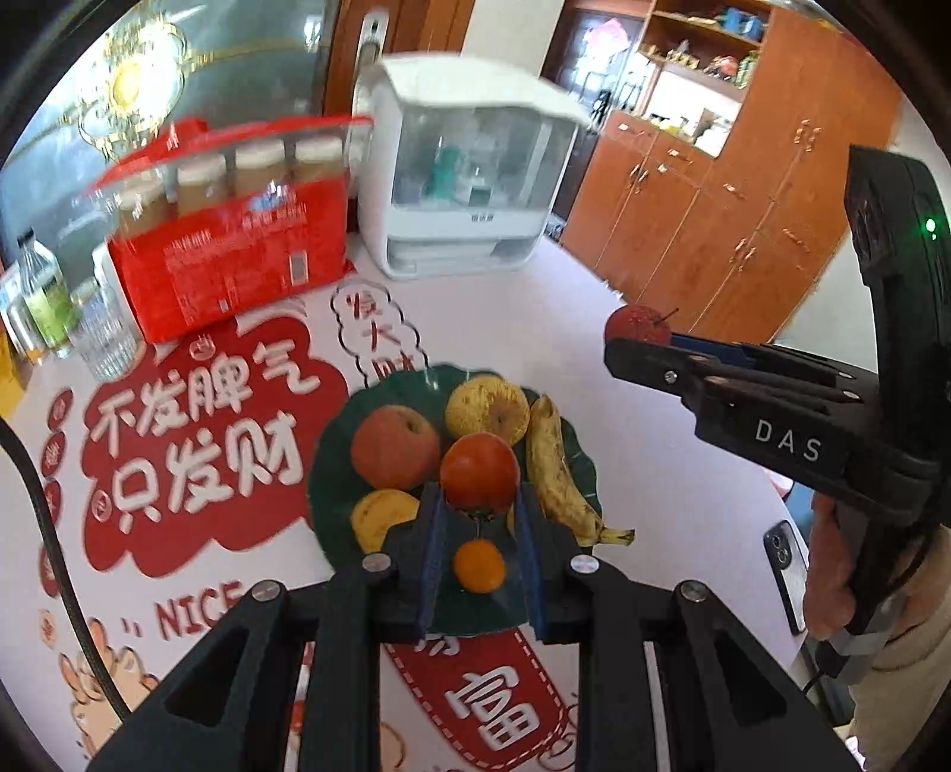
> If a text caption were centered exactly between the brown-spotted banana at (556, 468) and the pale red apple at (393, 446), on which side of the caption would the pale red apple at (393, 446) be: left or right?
left
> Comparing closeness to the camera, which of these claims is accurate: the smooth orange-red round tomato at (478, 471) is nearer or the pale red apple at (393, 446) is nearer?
the smooth orange-red round tomato is nearer
